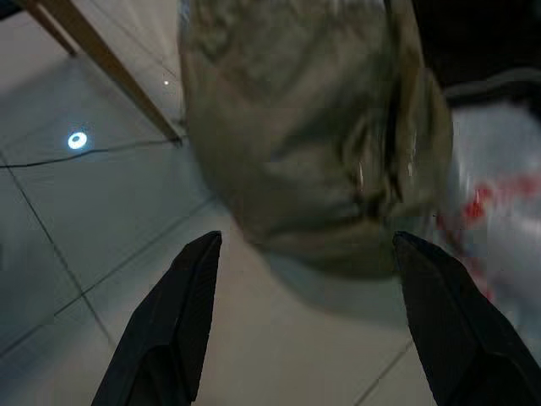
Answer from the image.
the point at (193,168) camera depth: 920 millimeters
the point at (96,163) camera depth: 946 millimeters
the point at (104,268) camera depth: 801 millimeters
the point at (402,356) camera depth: 682 millimeters
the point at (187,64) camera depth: 599 millimeters
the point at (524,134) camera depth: 678 millimeters
